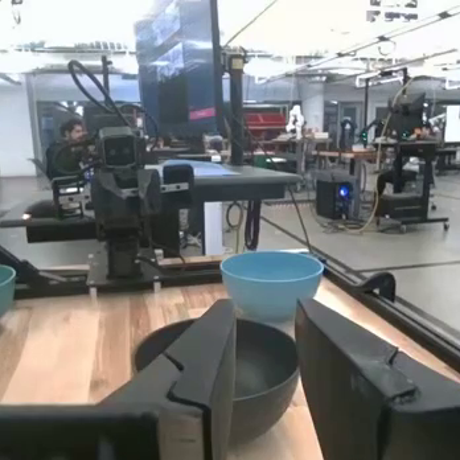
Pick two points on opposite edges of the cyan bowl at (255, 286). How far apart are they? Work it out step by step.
True size ≈ 12.6 cm
Edge pixels: (225, 286), (317, 286)
Size in pixels = 317 - 225 = 92 px
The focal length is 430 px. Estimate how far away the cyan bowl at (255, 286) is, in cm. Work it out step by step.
Depth = focal length * true size / size in pixels = 430 * 12.6 / 92 = 58.9 cm
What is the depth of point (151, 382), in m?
0.064
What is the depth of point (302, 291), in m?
0.575
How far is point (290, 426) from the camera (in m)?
0.396
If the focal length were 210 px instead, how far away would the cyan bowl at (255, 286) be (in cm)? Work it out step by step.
Depth = focal length * true size / size in pixels = 210 * 12.6 / 92 = 28.8 cm
